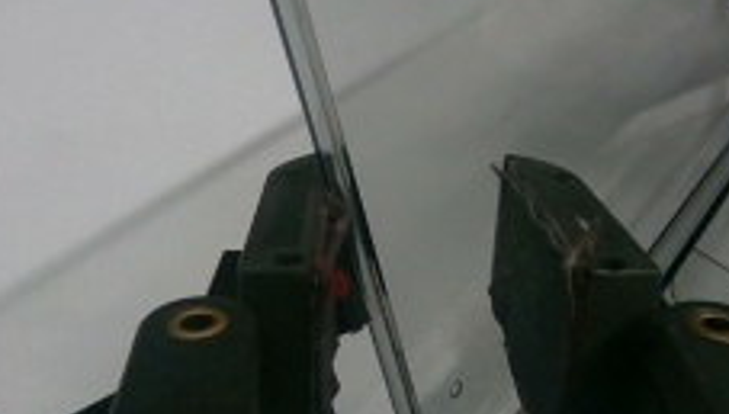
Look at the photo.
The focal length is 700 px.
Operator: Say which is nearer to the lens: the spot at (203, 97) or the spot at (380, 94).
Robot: the spot at (380, 94)
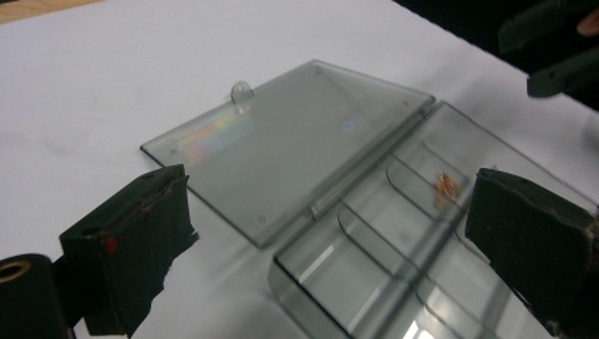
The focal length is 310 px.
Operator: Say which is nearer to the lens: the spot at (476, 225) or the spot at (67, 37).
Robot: the spot at (476, 225)
